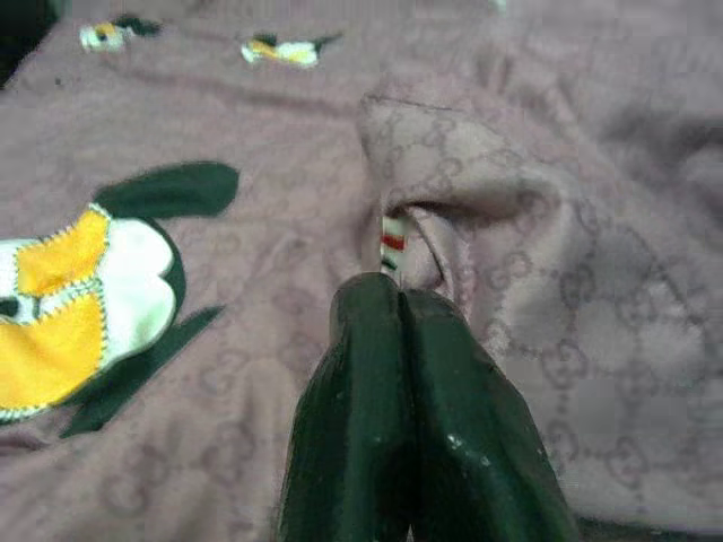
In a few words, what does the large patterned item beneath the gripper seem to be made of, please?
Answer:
Soft fabric.
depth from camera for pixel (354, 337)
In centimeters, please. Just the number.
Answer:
7.0
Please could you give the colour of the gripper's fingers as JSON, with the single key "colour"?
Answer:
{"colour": "dark green"}
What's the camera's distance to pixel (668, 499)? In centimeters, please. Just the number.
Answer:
9.8
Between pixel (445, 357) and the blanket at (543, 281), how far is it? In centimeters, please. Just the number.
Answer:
4.5
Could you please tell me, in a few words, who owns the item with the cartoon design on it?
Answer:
Sorry, the photo can't show that.
